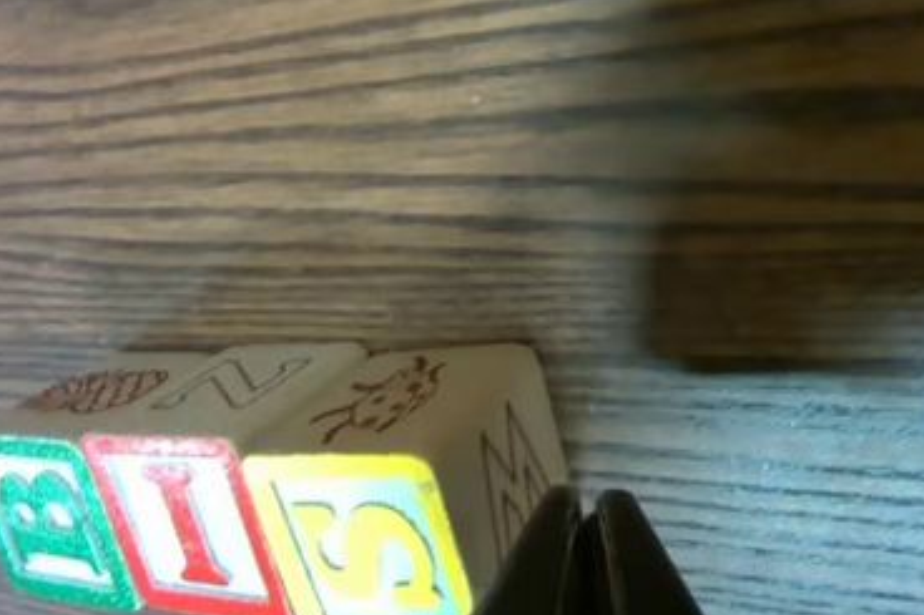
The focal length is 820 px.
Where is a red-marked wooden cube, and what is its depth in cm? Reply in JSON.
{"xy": [164, 460], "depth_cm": 10.8}
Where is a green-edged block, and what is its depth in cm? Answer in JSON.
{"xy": [28, 478], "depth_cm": 12.0}
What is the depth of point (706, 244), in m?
0.106
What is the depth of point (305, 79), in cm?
11.9
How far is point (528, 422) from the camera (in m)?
0.115
